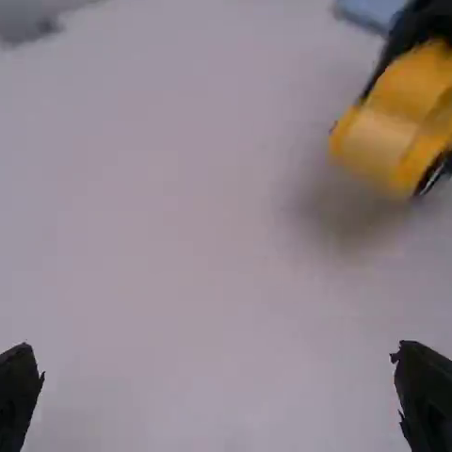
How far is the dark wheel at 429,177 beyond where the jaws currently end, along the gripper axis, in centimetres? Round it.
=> 11 centimetres in the pointing direction.
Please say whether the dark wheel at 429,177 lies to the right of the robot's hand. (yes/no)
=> Yes.
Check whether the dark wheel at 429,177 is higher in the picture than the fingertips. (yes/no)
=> Yes.
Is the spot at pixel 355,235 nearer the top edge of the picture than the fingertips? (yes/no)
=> Yes.
